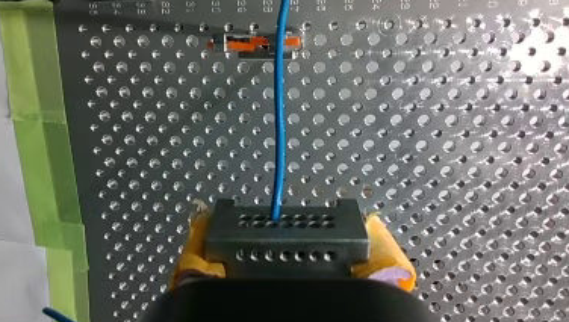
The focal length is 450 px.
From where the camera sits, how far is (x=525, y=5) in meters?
0.323

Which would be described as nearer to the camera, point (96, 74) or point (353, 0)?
point (353, 0)

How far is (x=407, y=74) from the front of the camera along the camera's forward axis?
0.345m

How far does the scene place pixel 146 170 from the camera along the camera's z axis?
0.391 metres

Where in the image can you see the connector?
(286, 233)

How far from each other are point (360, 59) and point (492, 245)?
0.602ft

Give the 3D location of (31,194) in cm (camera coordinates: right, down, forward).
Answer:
(-23.0, 3.0, 41.2)

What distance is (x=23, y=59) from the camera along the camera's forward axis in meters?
0.380

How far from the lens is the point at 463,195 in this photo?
1.190 feet

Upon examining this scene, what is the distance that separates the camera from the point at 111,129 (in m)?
0.386

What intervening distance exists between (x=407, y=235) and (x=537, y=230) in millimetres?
99

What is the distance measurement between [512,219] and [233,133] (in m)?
0.232

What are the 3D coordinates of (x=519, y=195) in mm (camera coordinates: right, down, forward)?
(183, 27, 357)

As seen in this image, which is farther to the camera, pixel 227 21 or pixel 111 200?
pixel 111 200

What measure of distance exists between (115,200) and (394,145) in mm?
244

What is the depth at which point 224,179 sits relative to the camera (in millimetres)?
384

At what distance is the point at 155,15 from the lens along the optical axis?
0.357 meters

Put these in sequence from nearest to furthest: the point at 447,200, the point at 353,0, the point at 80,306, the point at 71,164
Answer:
the point at 353,0, the point at 447,200, the point at 71,164, the point at 80,306
